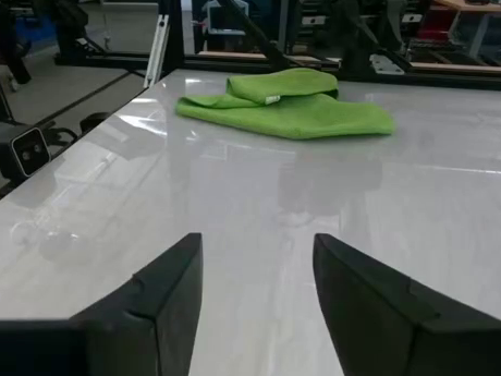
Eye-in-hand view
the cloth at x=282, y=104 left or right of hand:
Right.
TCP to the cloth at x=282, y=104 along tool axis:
42.7 centimeters.
